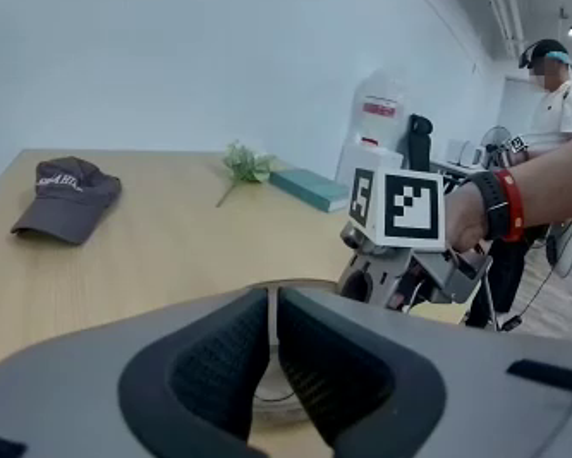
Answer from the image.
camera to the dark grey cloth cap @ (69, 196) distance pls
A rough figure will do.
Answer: Depth: 36 cm.
